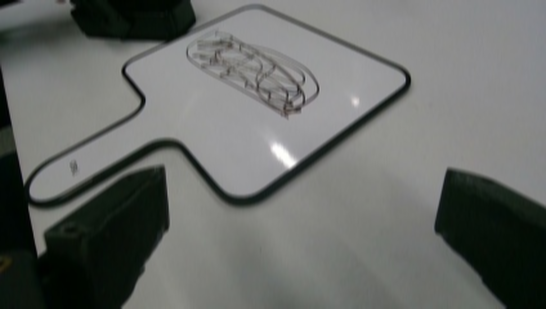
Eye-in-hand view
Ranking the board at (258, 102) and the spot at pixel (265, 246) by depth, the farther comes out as the board at (258, 102).
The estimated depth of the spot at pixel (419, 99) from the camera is 18.6 centimeters.
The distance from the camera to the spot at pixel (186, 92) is 21.9 centimeters.
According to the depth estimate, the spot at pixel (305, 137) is 17.4 centimeters from the camera.
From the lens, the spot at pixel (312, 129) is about 17.7 centimeters away.
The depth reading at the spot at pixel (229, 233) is 14.3 centimeters.
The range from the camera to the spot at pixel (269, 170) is 16.2 centimeters.
